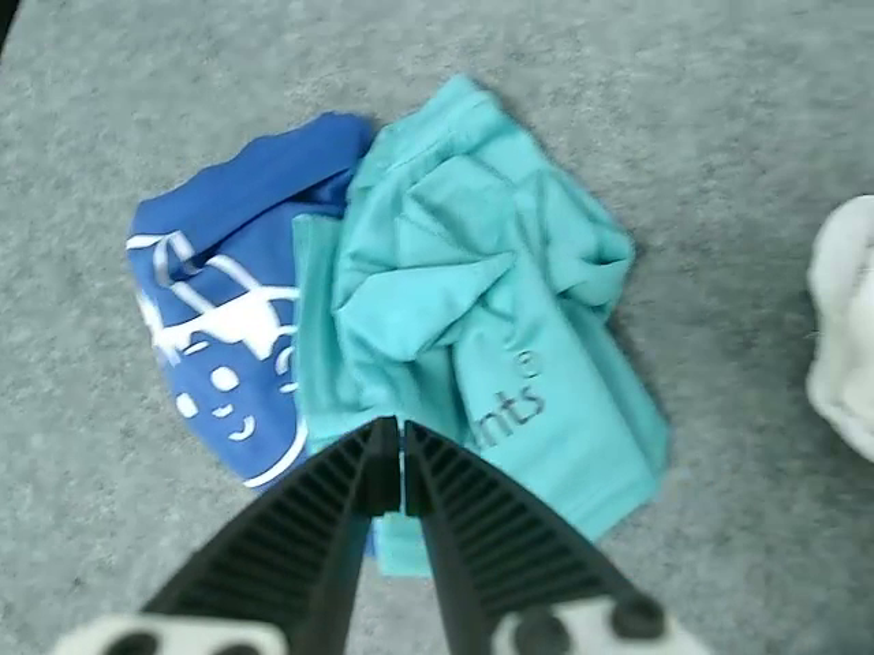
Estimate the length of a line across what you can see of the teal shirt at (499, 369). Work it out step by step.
Actual size ≈ 18.0 cm
Edges: (346, 214), (634, 507)
Size in the image = √((634 - 346)² + (507 - 214)²) = 411 px
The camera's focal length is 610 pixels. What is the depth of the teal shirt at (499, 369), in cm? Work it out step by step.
Distance from the camera = focal length · actual size / size in the image = 610 · 18.0 / 411 = 26.7 cm
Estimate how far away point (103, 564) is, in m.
0.33
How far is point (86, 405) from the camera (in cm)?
34.1
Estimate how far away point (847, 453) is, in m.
0.27
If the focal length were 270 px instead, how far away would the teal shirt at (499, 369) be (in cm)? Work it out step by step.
Distance from the camera = focal length · actual size / size in the image = 270 · 18.0 / 411 = 11.8 cm
